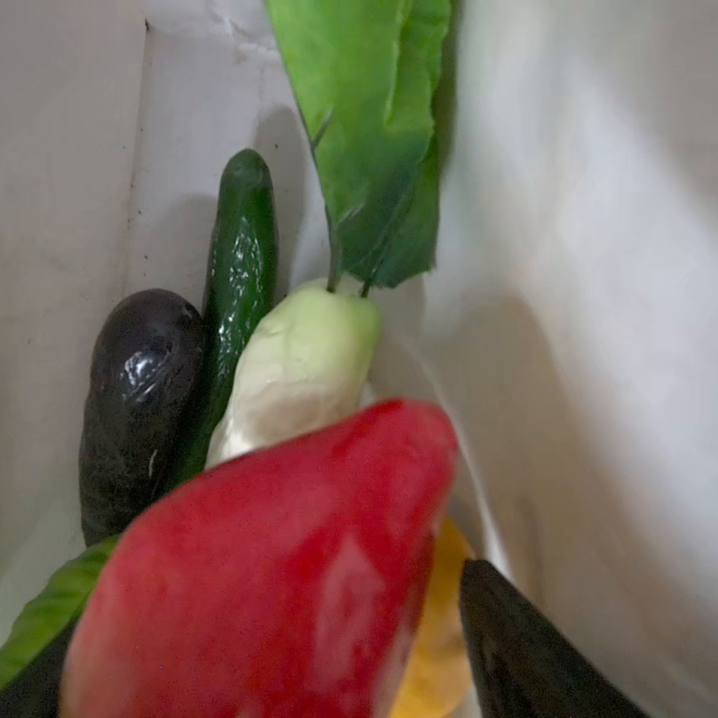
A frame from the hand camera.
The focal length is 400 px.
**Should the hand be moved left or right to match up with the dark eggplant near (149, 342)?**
Left

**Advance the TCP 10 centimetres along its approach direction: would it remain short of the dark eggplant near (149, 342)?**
No

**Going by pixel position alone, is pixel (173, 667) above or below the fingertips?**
Below

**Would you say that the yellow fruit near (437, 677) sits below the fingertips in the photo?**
Yes

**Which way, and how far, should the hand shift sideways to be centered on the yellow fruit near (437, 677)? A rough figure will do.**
Right 3 centimetres

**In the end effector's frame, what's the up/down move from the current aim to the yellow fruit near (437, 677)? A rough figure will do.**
Down 2 centimetres

